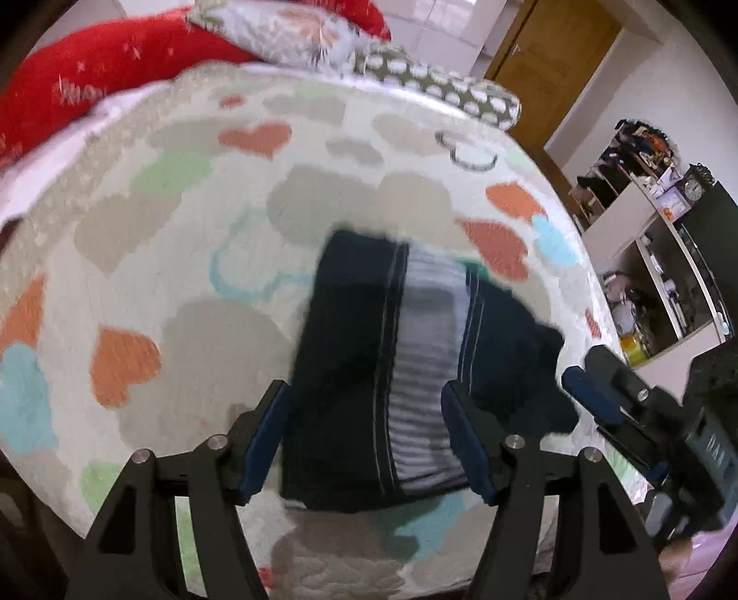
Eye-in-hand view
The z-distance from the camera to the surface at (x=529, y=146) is 2.287 m.
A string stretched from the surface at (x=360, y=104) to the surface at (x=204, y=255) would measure 0.375 m.
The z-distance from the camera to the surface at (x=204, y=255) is 0.182 m.
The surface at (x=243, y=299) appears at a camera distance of 0.174 m.
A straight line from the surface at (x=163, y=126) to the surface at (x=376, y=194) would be 0.316 m long.
